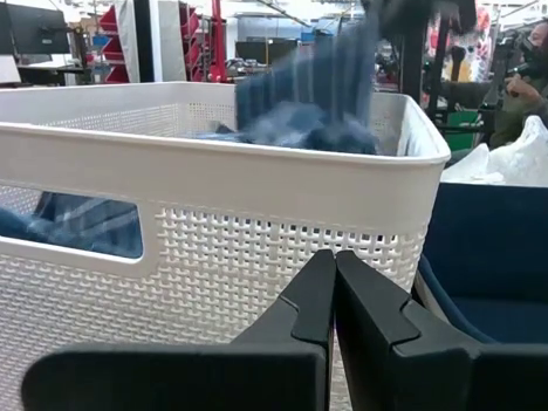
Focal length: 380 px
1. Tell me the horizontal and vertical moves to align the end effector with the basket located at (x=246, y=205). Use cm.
Left 3 cm, then up 1 cm
